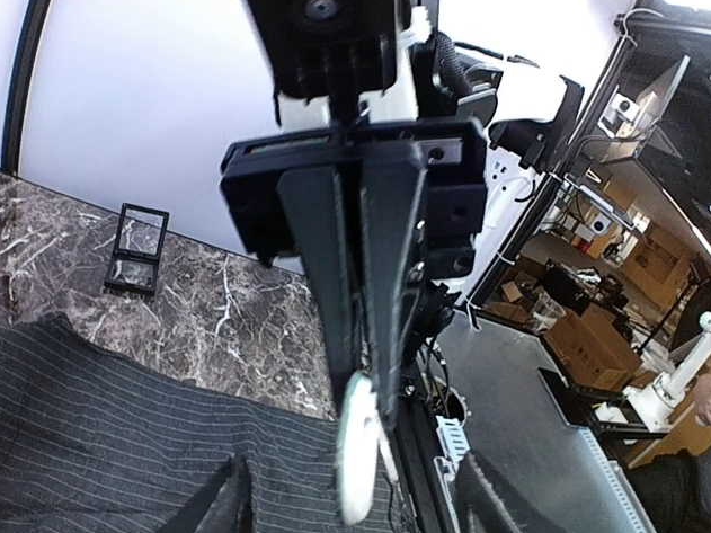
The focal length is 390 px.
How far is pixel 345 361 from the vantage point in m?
0.10

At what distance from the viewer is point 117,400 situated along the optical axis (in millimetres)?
296

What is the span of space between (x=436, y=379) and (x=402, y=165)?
0.51 m

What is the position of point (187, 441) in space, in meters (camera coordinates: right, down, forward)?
(-0.155, 0.162, 0.310)

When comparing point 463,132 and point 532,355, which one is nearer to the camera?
point 463,132

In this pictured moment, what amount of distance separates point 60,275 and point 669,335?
351.0 centimetres

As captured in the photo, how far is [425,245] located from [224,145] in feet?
1.79

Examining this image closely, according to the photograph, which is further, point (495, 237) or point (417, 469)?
point (495, 237)

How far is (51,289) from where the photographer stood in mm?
364

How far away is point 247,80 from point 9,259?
441 millimetres

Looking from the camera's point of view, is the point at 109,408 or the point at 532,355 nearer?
the point at 109,408

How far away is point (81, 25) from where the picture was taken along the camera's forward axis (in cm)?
44.8

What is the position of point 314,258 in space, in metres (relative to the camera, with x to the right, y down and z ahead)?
(-0.012, -0.002, 0.113)

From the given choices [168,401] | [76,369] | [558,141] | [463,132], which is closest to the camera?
[463,132]

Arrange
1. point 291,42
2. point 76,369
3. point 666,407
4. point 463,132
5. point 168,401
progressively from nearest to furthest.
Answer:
point 291,42 → point 463,132 → point 76,369 → point 168,401 → point 666,407

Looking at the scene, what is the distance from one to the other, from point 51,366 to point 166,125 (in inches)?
17.67

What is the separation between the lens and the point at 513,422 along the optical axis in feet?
1.86

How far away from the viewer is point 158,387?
1.112ft

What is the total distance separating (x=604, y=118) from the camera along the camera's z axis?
63.6cm

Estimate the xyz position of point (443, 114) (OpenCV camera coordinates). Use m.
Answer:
(0.051, -0.088, 0.209)

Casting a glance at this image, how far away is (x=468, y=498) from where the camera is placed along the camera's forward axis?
0.07 m

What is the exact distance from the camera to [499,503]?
6.3cm
